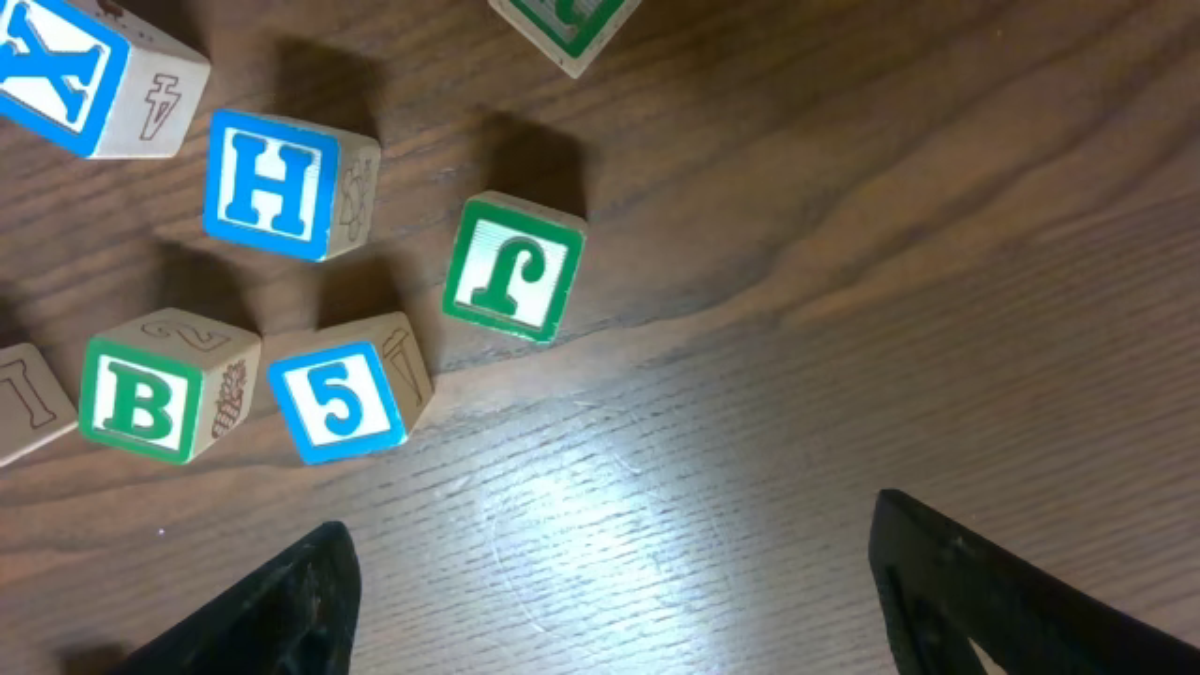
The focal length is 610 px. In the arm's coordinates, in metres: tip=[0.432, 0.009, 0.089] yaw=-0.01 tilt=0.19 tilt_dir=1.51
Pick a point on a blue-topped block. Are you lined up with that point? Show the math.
Blue-topped block: at (293, 169)
Spot straight below the gripper: (592, 373)
Error right in the picture ≈ -0.071 m
Error up in the picture ≈ 0.060 m
Picture right, in the arm's axes = (cos(yaw), sin(yaw)) = (cos(-0.01), sin(-0.01)) = (1.000, -0.010)
Picture up, in the arm's axes = (-sin(yaw), cos(yaw)) = (0.010, 1.000)
Move = error right × picture right + error up × picture up = -0.071 × (1.000, -0.010) + 0.060 × (0.010, 1.000) = (-0.070, 0.061) m
Goal = tip + move = (0.432, 0.009) + (-0.070, 0.061) = (0.362, 0.070) m
Length of the move = √((-0.070)² + 0.061²) = 0.093 m
Lined up (within 0.02 m)? 0.093 ≥ 0.02, so no
